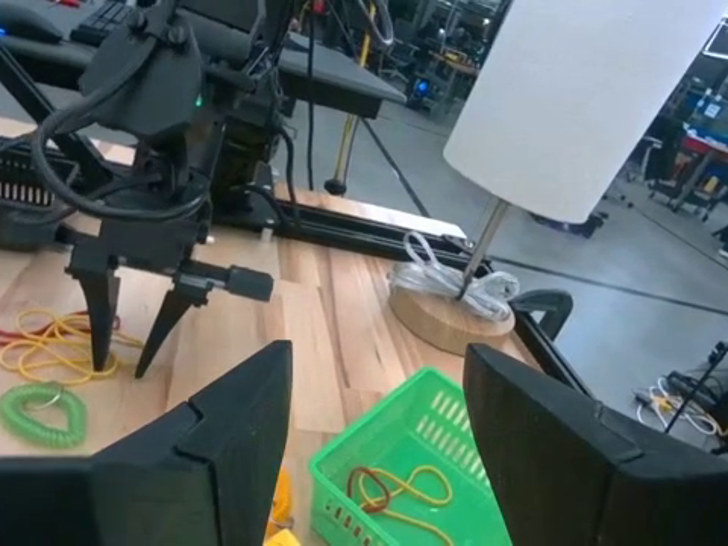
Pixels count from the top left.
As for pixel (187, 67) and pixel (660, 323), the farther away is pixel (660, 323).
The estimated depth of pixel (73, 443) from the camera is 29.1 cm.
The real-world distance between pixel (190, 296) and pixel (73, 443) is approximately 11.6 cm.
Pixel (190, 296) sits 34.3 cm from the camera.
